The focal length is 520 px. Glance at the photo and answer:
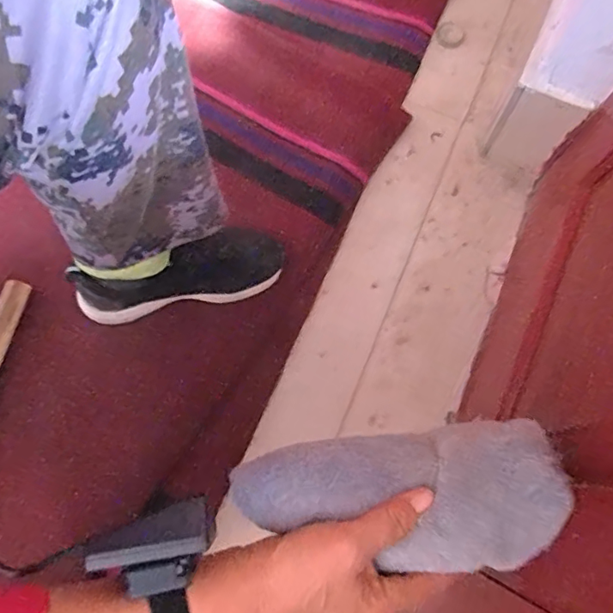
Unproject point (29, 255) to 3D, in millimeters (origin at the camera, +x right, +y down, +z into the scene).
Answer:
(-382, -70, 719)

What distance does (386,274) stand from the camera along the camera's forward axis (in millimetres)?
739

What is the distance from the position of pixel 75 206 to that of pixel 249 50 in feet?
1.75

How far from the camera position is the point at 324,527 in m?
0.32

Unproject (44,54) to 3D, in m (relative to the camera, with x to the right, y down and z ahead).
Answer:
(-0.132, -0.127, 0.263)

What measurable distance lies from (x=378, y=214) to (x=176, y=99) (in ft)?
1.43

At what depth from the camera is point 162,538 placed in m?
0.29

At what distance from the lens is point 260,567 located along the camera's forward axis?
30.9 centimetres

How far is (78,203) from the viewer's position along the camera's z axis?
40.1cm

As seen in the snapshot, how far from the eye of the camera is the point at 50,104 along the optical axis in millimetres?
281

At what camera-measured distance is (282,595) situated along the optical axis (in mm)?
304

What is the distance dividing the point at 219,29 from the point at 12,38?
0.65 meters

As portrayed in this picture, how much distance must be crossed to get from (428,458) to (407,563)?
2.56 inches

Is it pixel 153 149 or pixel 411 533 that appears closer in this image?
pixel 411 533

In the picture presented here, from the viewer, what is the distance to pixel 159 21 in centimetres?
32.1

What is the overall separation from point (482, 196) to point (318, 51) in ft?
1.14

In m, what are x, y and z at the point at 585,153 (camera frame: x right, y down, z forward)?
(0.373, -0.205, 0.696)

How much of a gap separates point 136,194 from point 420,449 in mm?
297

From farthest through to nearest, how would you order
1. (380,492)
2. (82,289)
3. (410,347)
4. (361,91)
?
(361,91), (410,347), (82,289), (380,492)

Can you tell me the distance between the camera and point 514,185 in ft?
2.58

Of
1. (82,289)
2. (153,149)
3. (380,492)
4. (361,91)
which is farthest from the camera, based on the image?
(361,91)

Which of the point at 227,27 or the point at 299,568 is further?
the point at 227,27

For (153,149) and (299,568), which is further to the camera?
(153,149)
